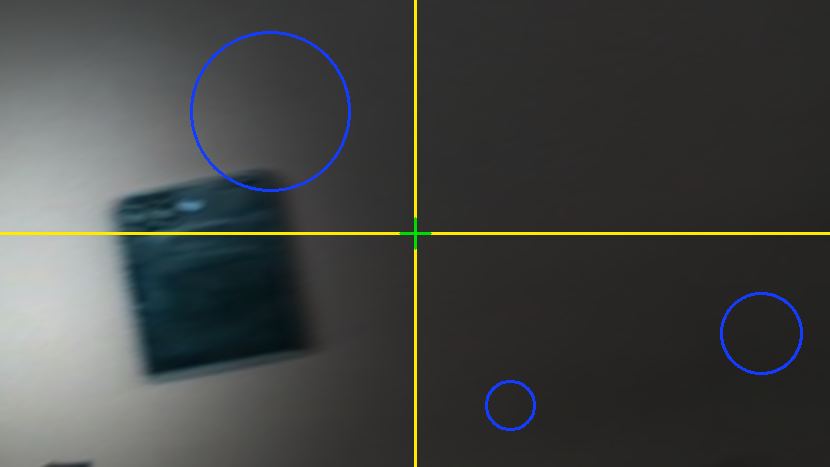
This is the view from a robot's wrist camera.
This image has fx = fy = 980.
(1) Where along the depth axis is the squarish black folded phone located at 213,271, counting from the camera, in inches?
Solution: 17.2
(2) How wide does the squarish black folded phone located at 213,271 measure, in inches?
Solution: 3.1
